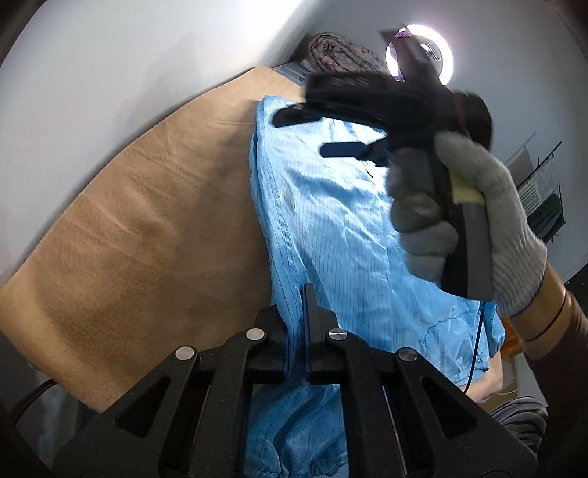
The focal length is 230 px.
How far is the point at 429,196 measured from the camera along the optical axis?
115 mm

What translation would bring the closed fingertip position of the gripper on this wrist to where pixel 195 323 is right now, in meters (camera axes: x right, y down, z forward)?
(-0.067, 0.026, 0.005)

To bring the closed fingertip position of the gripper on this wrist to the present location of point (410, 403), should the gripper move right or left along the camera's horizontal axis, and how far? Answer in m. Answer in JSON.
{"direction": "right", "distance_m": 0.033}

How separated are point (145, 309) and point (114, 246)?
51mm

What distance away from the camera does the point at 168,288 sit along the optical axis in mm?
135

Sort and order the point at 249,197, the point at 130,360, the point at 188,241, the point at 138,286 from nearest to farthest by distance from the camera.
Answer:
the point at 130,360 < the point at 138,286 < the point at 188,241 < the point at 249,197

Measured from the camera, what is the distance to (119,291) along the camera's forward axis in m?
0.116

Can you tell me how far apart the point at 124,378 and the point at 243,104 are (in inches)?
14.84

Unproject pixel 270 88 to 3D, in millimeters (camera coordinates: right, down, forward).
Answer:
(-53, -324, 430)

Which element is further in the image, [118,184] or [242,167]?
[242,167]

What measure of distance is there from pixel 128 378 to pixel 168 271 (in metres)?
0.082

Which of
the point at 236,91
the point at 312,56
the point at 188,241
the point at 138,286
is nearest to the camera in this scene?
the point at 138,286

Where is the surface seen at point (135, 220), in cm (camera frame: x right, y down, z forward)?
(-12.1, -1.0, 14.2)

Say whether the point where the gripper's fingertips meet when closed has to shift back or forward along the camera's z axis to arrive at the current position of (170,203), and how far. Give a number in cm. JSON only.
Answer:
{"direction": "forward", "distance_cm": 3.7}

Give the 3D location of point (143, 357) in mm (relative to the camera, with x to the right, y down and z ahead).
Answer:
(-96, 79, 105)

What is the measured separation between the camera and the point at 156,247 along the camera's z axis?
0.468ft

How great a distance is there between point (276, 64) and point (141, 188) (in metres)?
0.821

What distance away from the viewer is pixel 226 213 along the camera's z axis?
0.193 metres

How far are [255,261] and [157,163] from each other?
132 millimetres

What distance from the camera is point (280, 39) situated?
19.66 inches

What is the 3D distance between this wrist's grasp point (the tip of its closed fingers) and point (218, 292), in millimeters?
59

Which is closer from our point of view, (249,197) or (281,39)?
(249,197)

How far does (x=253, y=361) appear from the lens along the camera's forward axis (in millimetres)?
65

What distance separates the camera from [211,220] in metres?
0.181

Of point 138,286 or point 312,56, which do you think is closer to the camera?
point 138,286

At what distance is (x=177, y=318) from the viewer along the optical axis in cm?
13.1

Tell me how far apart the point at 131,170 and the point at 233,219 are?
109mm
